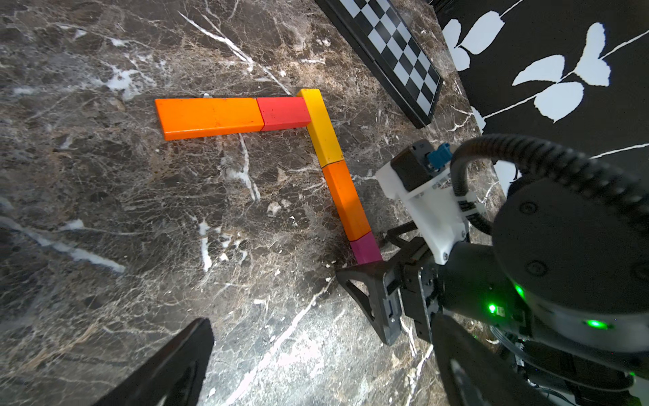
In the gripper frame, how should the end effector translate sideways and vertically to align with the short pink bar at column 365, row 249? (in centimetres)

right by 5.6 centimetres, down by 8.6 centimetres

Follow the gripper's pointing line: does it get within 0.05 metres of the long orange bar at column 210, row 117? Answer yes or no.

no

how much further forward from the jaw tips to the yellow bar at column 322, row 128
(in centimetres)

22.0 centimetres

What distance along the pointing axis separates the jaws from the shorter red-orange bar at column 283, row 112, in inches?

7.9 inches

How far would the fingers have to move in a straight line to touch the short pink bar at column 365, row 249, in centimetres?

18.5 centimetres

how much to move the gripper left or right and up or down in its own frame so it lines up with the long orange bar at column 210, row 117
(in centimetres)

left by 9.8 centimetres, up by 5.5 centimetres

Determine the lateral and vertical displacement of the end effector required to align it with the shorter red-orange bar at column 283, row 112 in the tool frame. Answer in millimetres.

left by 39 millimetres, up by 52 millimetres

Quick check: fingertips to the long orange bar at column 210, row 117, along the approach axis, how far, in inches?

6.0 inches

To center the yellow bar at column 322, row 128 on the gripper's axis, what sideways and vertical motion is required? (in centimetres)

right by 0.4 centimetres, up by 3.3 centimetres

